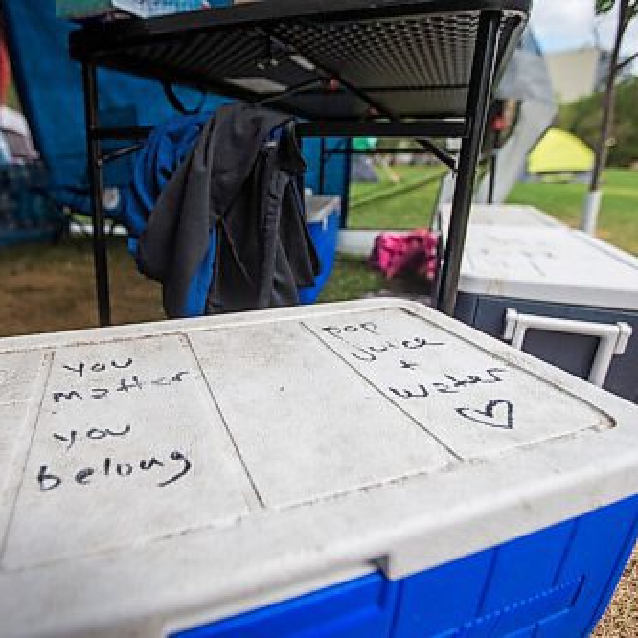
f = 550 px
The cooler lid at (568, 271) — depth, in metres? About 1.017 m
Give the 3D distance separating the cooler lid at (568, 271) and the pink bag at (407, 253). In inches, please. About 56.1 in
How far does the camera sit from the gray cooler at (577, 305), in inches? About 36.9 in
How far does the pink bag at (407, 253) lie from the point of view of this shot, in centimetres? About 242.5 cm
